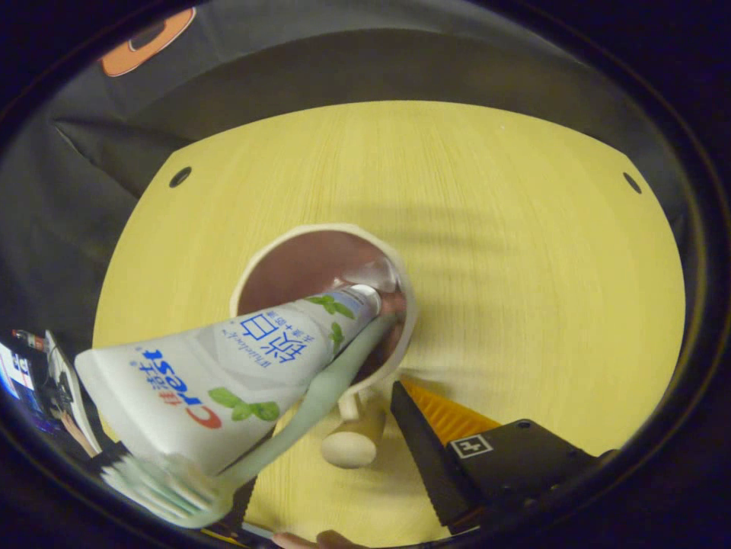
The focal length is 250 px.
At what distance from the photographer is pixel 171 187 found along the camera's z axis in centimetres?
32.8

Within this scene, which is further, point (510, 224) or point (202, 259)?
point (202, 259)

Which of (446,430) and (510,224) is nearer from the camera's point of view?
(446,430)

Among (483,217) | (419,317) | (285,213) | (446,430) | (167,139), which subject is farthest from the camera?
(167,139)

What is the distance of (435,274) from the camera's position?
0.693 feet

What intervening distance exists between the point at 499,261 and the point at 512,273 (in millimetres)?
18

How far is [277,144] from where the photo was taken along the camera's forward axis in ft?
1.03

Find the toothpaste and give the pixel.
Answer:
[212, 374]

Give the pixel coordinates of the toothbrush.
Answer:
(304, 412)

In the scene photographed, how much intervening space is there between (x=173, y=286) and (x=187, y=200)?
0.553ft

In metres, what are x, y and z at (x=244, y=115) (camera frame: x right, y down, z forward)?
(-0.222, -0.360, 0.336)

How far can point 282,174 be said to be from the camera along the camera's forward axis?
0.28 m

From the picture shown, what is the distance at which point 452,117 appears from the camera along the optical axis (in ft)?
0.96

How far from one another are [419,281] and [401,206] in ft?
0.30

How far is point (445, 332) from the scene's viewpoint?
0.19 meters

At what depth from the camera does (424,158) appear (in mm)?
264

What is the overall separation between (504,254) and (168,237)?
0.44 metres

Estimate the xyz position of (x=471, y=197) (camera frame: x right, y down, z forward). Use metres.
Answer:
(0.117, -0.095, 0.236)

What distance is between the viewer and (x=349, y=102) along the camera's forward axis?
0.34 m
